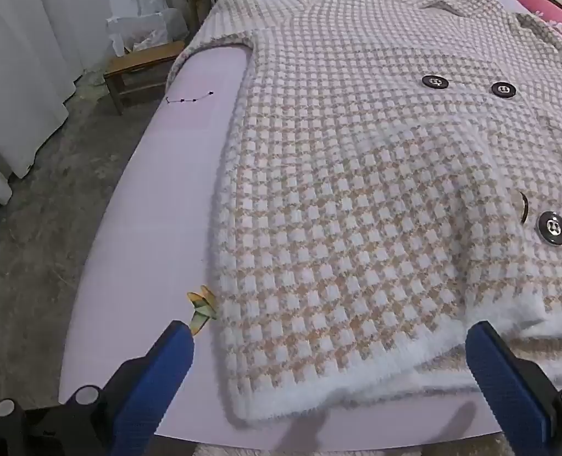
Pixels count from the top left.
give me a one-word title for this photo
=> garment
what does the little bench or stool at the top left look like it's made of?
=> brown wood
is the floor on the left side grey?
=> yes, the floor on the left is grey.
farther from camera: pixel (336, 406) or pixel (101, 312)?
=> Pixel (101, 312).
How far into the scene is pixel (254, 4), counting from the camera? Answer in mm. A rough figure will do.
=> Close to 393 millimeters.
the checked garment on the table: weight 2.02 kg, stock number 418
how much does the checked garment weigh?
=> the checked garment weighs 2.02 kg.
